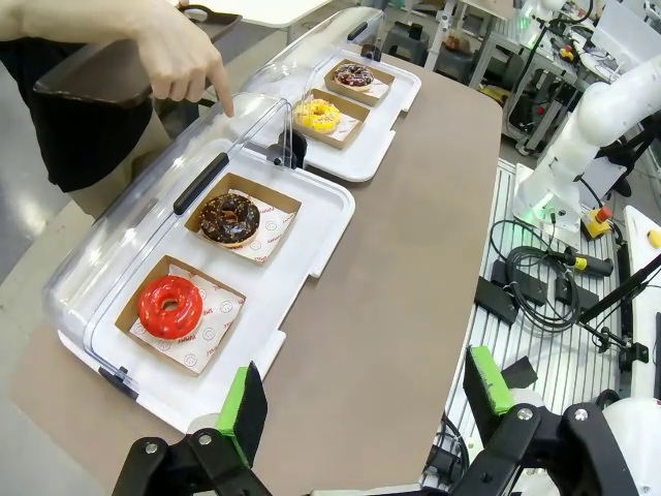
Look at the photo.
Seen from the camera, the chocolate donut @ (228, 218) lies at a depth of 56.1 centimetres.
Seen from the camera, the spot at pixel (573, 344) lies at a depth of 73.3 centimetres.
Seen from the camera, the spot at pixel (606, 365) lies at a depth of 71.4 centimetres.
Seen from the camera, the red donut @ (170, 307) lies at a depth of 48.0 centimetres.
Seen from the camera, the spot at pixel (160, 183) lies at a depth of 41.6 centimetres.
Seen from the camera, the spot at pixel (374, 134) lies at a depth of 75.3 centimetres.
